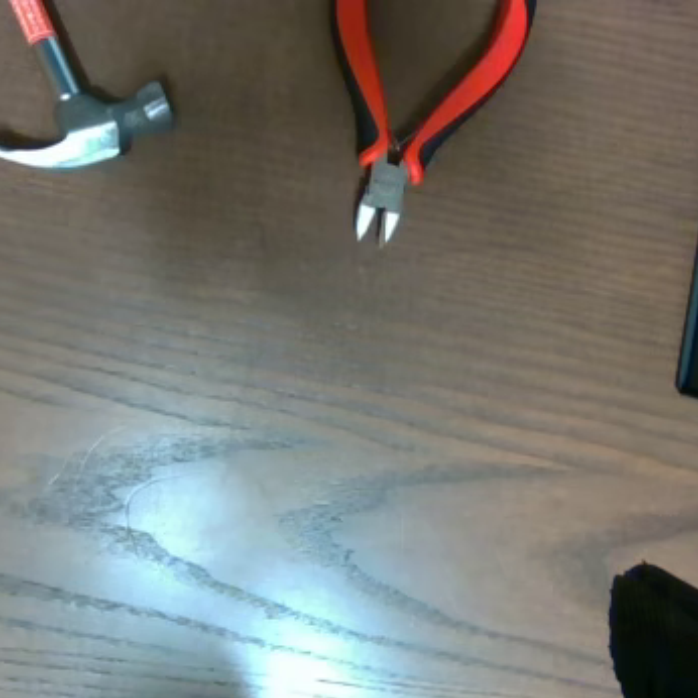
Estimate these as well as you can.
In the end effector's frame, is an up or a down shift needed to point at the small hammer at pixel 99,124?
up
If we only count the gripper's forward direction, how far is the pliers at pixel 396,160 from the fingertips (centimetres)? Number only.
17.3
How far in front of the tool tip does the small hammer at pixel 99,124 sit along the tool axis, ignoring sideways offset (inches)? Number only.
6.5
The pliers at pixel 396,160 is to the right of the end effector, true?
yes
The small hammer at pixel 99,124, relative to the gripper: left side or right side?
left
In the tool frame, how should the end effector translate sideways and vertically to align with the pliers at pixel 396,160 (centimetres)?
3.5 to the right / 3.4 up
